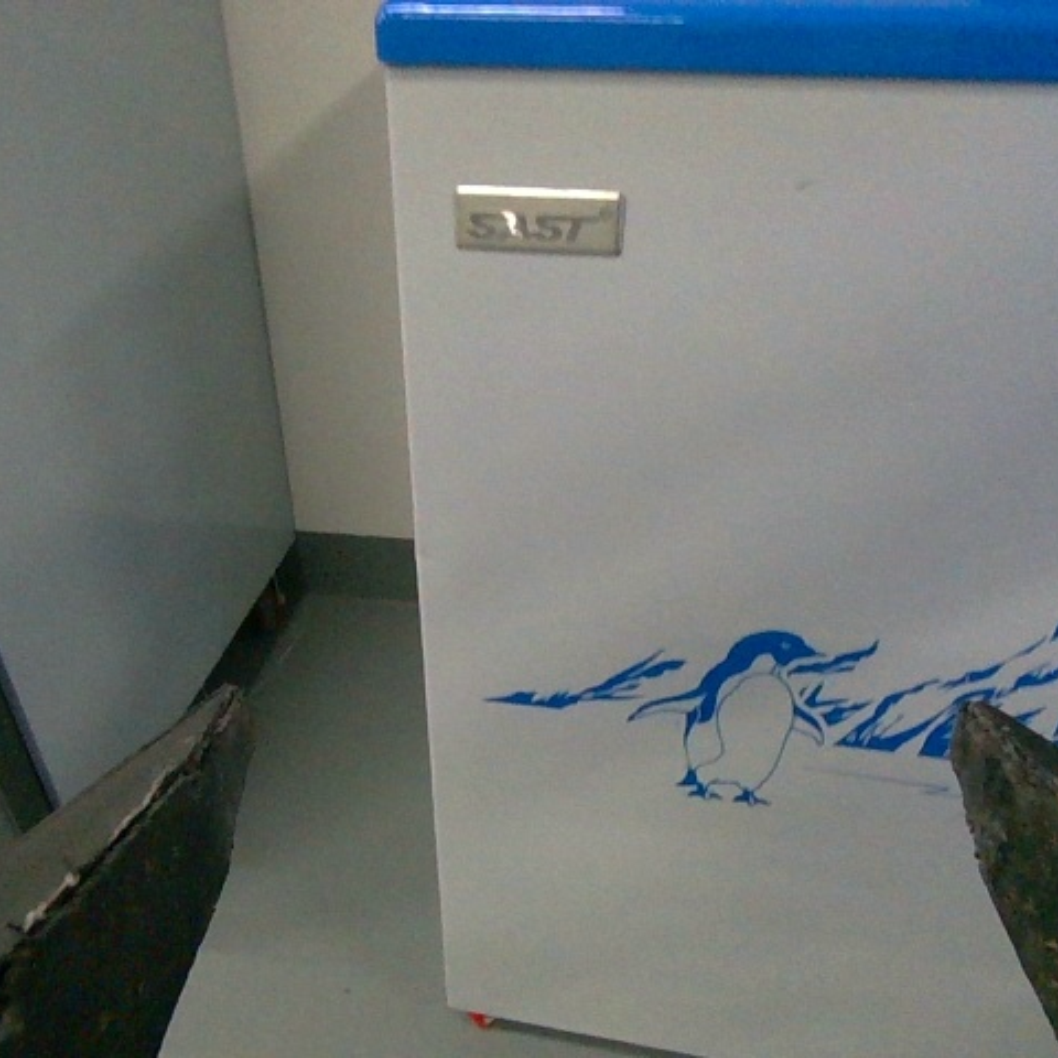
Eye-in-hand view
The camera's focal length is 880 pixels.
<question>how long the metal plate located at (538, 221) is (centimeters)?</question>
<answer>approximately 6.9 centimeters</answer>
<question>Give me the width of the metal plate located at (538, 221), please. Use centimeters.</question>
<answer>approximately 2.5 centimeters</answer>
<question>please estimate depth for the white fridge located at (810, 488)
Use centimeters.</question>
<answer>approximately 40.7 centimeters</answer>
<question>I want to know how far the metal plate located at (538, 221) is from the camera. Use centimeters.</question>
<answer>approximately 35.8 centimeters</answer>
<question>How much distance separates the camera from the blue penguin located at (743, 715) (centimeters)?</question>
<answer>approximately 48.3 centimeters</answer>
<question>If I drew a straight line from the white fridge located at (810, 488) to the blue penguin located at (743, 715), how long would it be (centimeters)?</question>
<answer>approximately 14.3 centimeters</answer>
